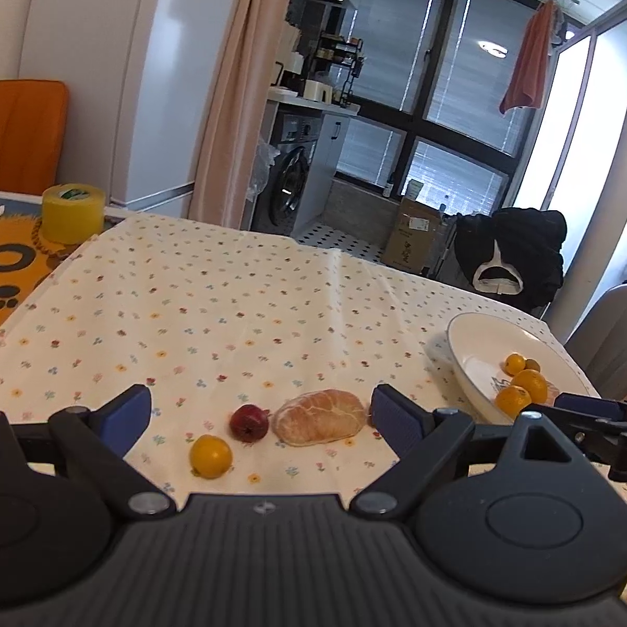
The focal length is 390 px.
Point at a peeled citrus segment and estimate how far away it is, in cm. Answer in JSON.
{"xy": [318, 422], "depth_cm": 25.6}
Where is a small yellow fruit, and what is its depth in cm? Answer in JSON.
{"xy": [210, 456], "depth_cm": 21.2}
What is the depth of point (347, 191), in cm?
275.1
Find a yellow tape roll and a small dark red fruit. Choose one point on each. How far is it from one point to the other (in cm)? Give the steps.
Yellow tape roll: at (73, 213), depth ≈ 39.6 cm
Small dark red fruit: at (249, 422), depth ≈ 23.9 cm
Difference across the image ≈ 27.1 cm
Depth difference = 39.6 - 23.9 = 15.7 cm
Distance = √(difference across the image² + depth difference²) = √(27.1² + 15.7²) = 31.3 cm
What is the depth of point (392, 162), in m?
2.642
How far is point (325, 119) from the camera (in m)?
2.046
